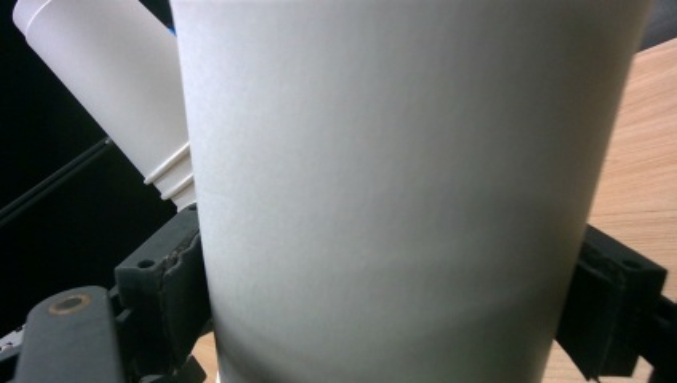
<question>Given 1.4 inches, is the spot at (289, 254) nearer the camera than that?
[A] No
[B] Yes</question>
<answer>A</answer>
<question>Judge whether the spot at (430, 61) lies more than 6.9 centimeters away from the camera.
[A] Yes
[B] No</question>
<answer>B</answer>
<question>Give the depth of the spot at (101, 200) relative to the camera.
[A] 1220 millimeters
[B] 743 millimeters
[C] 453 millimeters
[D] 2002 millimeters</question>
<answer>A</answer>
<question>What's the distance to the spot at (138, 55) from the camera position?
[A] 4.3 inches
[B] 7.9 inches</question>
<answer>B</answer>
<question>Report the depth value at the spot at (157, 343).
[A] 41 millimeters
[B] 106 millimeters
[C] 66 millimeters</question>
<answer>C</answer>
